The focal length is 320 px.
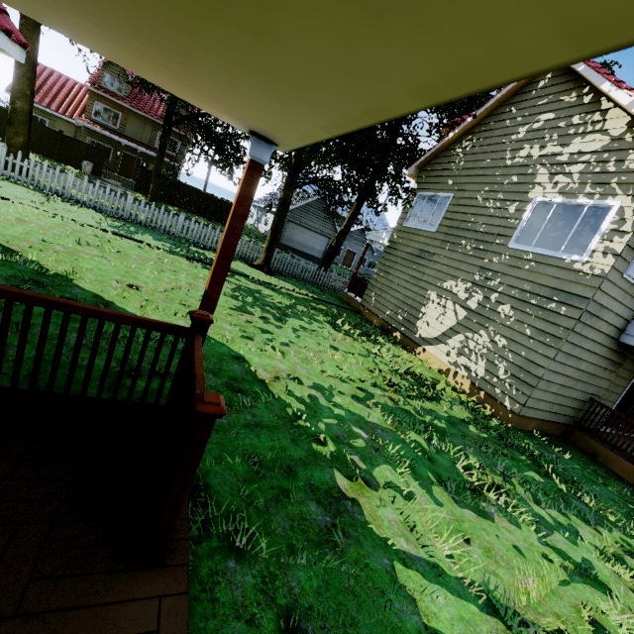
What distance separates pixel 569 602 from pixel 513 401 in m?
5.06

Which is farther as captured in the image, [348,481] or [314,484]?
[348,481]

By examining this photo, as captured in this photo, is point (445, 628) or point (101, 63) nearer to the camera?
point (445, 628)

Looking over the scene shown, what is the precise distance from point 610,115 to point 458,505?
9.35 m

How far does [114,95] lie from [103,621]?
36.5m

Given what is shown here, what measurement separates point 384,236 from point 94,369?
12561mm

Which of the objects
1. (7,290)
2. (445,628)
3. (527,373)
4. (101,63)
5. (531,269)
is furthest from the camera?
(101,63)

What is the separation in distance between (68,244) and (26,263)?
199 cm

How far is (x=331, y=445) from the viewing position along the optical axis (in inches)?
160

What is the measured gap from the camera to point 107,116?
27703mm

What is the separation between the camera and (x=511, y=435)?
6.59 m

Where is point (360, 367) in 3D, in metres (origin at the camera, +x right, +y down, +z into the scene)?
(1.00, 1.16, 7.36)

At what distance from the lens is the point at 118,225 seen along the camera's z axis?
439 inches

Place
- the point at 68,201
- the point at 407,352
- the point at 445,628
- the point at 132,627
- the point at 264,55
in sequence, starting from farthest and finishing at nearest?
the point at 68,201
the point at 407,352
the point at 445,628
the point at 132,627
the point at 264,55

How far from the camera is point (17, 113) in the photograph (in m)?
12.7

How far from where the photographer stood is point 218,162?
23.7 m

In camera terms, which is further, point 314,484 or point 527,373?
point 527,373

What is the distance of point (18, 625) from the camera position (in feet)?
4.35

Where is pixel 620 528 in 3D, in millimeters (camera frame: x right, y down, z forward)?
(4729, 3294, 4938)

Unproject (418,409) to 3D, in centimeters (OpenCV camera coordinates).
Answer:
(203, 185, 634)

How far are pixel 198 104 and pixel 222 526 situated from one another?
3.26 m

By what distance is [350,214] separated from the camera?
19344 mm

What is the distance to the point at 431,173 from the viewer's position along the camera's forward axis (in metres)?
12.4
